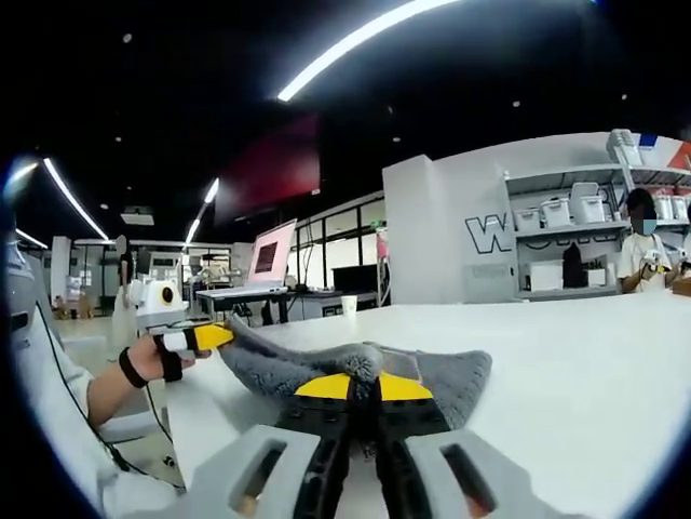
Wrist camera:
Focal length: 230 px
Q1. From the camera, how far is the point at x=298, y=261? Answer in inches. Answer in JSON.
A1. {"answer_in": 214.2}

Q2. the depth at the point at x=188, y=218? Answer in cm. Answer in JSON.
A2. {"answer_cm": 445.8}

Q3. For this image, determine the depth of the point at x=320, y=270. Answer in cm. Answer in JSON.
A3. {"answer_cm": 499.7}

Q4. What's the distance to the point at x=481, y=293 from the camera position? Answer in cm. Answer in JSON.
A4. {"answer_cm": 178.2}

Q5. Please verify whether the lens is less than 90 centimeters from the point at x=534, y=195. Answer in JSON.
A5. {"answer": false}

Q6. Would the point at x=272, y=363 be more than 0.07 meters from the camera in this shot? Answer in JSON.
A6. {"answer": true}

